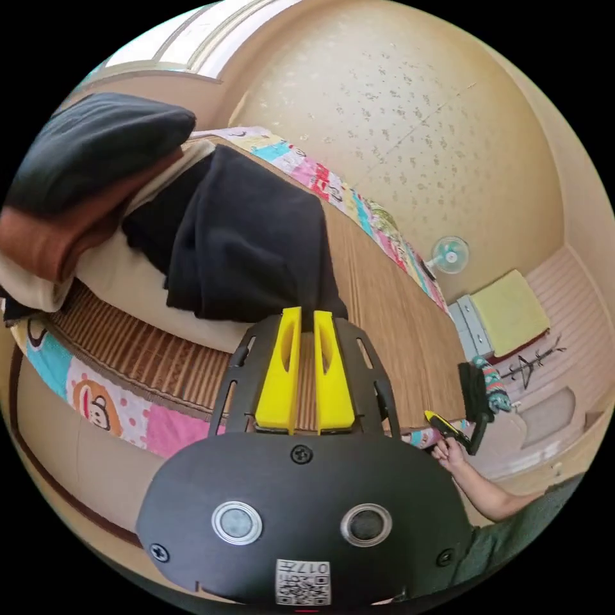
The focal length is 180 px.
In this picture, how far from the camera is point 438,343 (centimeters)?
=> It's about 83.8 centimeters away.
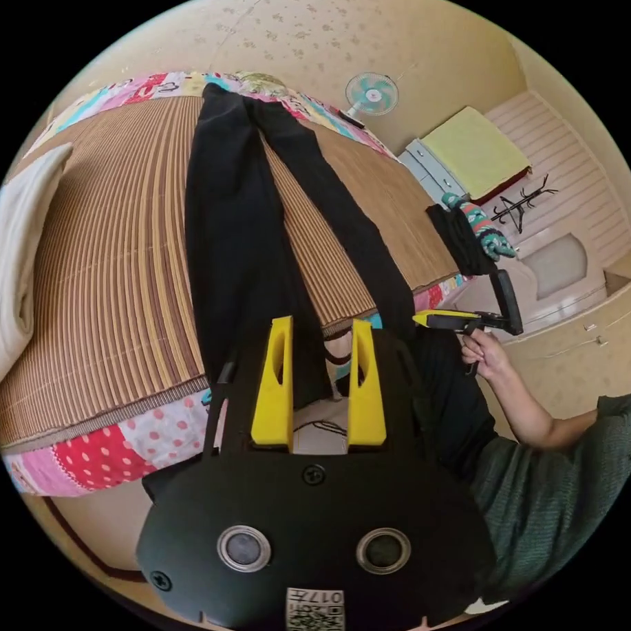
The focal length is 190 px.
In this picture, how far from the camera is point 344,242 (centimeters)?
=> It's about 35.3 centimeters away.
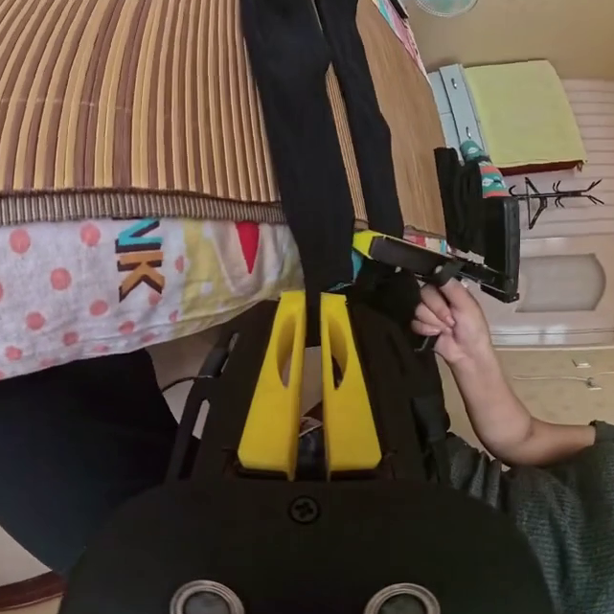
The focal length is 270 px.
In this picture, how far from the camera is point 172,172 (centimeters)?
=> It's about 12.3 centimeters away.
